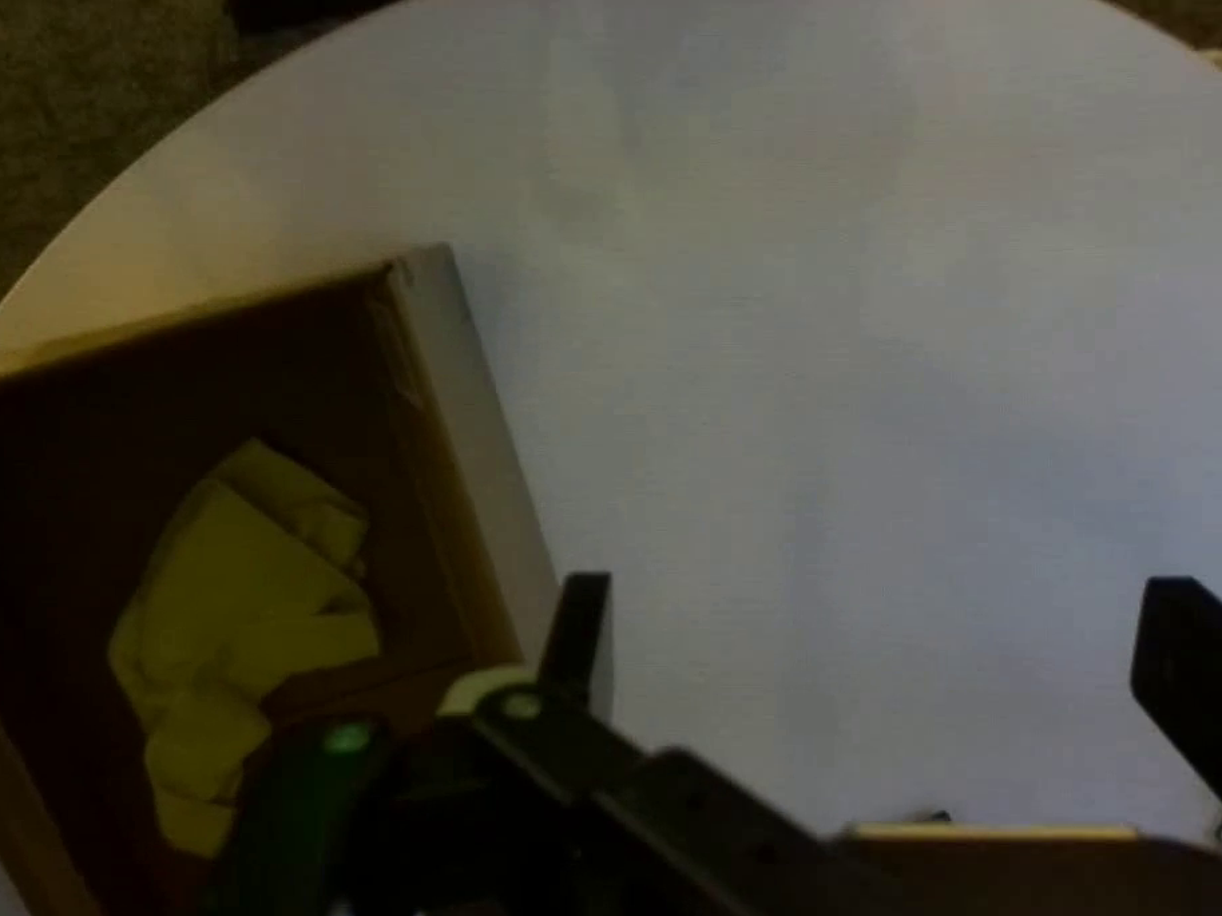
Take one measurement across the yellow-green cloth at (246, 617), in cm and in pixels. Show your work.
Physical span: about 22.9 cm
Opposite edges: (146, 743), (344, 496)
Span in pixels = sqrt((344 - 146)^2 + (743 - 496)^2) = 317 px
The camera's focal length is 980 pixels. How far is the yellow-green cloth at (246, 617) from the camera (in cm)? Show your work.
Depth = focal length * physical span / span in pixels = 980 * 22.9 / 317 = 70.8 cm
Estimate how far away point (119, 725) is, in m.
0.714
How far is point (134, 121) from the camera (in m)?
1.344
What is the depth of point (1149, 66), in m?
0.682
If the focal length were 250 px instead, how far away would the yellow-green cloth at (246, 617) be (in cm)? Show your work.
Depth = focal length * physical span / span in pixels = 250 * 22.9 / 317 = 18.1 cm
